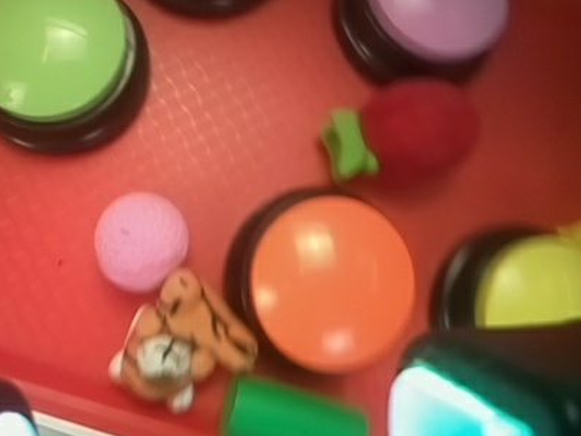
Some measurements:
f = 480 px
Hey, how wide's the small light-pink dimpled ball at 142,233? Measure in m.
I'd estimate 0.040 m.

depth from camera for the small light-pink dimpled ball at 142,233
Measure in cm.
Around 19.2 cm.

